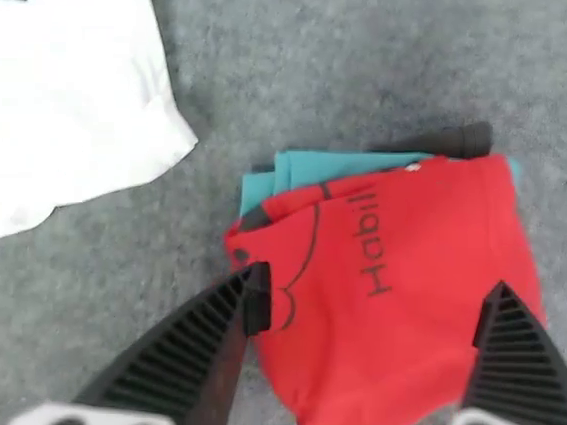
The range from the camera to the folded red shirt at 400,293 is 26.4 centimetres.
The range from the camera to the surface at 469,68 is 32.2 centimetres.
The range from the camera to the surface at 0,283 is 26.7 centimetres.
